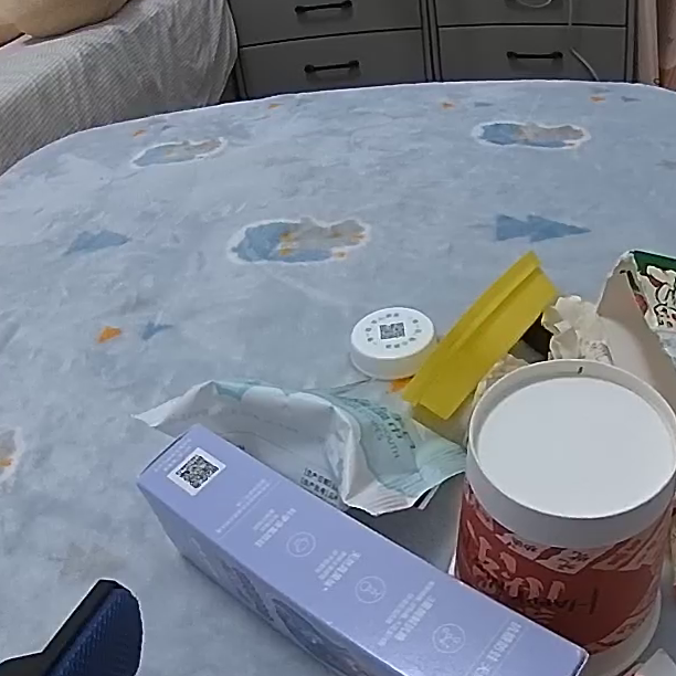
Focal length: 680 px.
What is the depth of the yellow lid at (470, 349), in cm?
25.5
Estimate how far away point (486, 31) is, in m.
1.372
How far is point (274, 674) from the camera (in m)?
0.207
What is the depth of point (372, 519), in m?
0.247
